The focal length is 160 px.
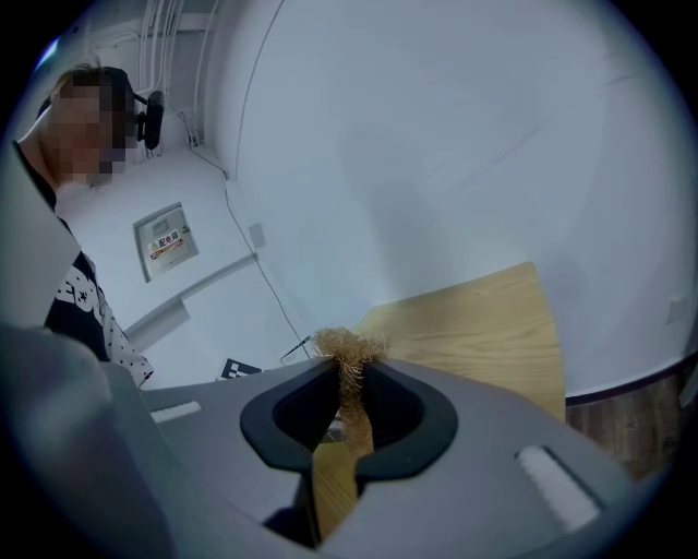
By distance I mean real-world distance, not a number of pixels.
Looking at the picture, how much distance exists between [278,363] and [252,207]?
1.19 m

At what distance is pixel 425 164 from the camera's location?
0.34 m

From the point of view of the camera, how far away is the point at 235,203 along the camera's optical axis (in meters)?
1.15

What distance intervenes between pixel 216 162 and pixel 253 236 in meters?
1.01

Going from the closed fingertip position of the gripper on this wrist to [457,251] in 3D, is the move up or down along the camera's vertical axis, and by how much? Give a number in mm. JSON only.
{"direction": "up", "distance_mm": 116}

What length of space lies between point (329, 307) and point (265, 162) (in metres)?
0.93

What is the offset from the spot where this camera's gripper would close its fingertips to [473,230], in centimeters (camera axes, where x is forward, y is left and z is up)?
(23.9, -31.4, 16.2)

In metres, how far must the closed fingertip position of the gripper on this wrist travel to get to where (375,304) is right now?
0.62

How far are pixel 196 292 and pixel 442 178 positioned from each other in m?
1.50

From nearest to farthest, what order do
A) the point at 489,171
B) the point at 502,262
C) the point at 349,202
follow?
the point at 489,171 < the point at 502,262 < the point at 349,202

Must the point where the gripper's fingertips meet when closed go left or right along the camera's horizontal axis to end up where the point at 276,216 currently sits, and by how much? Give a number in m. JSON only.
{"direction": "left", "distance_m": 0.440}

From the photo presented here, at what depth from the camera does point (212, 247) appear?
1041 millimetres

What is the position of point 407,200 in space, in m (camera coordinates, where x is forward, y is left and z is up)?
(0.422, -0.159, 0.207)

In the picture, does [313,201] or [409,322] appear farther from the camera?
[313,201]

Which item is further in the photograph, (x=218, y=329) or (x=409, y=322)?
(x=218, y=329)

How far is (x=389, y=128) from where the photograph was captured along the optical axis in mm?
343

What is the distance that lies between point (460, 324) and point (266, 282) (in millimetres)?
1271

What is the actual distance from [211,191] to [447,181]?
174.8 centimetres

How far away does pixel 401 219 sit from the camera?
46.2 centimetres

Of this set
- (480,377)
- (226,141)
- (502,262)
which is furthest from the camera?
(226,141)

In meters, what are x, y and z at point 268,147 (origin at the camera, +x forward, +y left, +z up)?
(0.676, 0.418, 0.654)

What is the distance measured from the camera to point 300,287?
115.0cm

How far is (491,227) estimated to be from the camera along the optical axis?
0.31 metres

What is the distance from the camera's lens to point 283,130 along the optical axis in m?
0.56

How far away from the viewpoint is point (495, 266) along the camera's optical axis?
34.4cm

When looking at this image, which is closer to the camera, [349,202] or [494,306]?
[494,306]

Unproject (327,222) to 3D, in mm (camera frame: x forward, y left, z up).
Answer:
(666, 93, 219)
